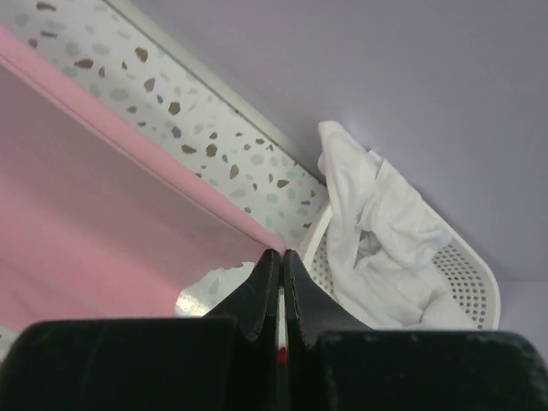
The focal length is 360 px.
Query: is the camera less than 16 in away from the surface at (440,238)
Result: No
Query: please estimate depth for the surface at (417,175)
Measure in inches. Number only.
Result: 19.4
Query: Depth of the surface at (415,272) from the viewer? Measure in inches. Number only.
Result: 21.4
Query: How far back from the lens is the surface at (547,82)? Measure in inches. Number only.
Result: 12.4
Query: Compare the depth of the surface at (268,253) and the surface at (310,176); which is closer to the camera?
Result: surface at (268,253)
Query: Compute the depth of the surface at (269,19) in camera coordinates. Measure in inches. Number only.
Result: 15.9
